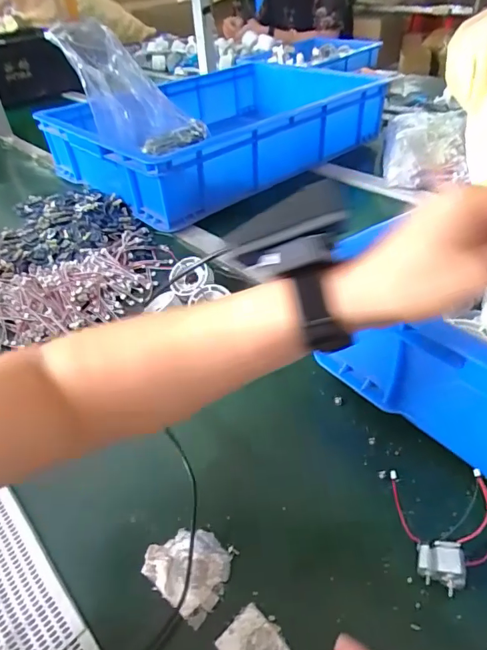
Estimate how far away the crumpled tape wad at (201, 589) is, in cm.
33.7
